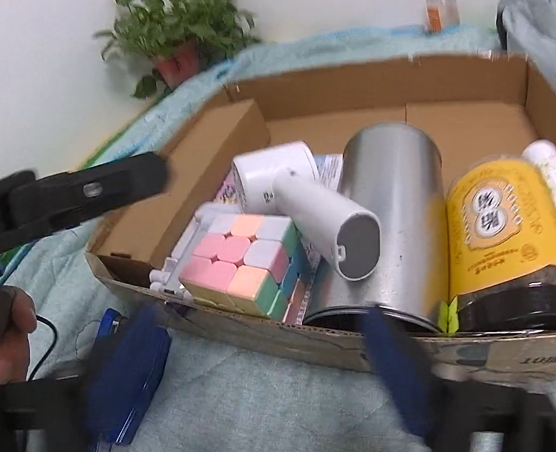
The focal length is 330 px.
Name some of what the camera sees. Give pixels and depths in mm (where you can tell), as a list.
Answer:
- cube (240, 257): 181 mm
- blue stapler (129, 379)
- plant (182, 24): 678 mm
- yellow jar (505, 230): 134 mm

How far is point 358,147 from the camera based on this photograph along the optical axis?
0.226 meters

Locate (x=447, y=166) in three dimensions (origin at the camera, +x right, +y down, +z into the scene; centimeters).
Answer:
(17.1, -5.7, 28.9)

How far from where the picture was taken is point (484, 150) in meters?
0.281

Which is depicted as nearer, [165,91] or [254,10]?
[254,10]

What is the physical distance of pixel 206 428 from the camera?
19.8 centimetres

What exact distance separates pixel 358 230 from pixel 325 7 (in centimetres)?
86.0

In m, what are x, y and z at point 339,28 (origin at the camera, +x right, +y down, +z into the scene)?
(0.182, -0.556, 0.784)

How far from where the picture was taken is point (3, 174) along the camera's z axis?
0.556m

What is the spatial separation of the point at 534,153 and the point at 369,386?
22.1cm

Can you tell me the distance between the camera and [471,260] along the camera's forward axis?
5.57 inches

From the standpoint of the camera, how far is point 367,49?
0.647m

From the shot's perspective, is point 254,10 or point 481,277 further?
point 254,10

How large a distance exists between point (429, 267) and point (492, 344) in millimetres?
56

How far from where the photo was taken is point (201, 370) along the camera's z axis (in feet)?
0.773

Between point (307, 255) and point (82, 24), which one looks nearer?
point (307, 255)

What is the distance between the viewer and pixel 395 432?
15.9 cm

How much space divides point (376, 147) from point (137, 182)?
162 millimetres
